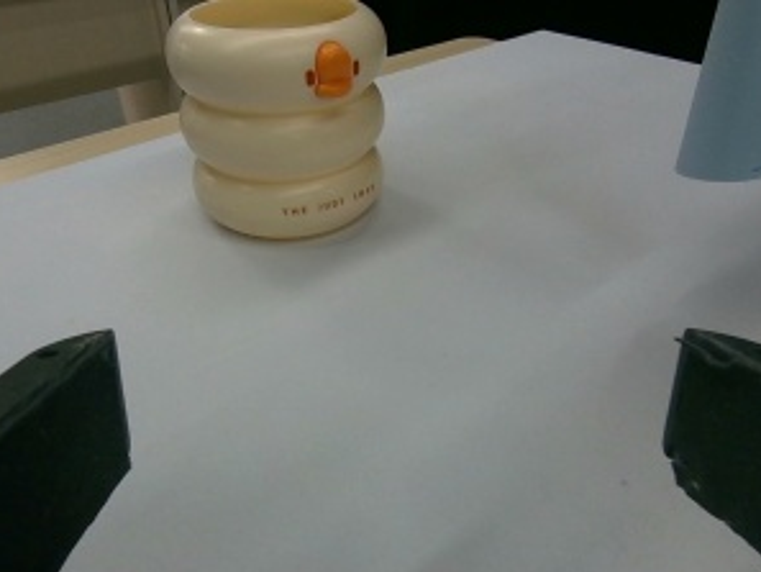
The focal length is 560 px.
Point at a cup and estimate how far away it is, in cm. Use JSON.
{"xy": [272, 60], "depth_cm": 22.9}
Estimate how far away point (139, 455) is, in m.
0.189
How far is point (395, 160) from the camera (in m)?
0.362
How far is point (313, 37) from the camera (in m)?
0.229
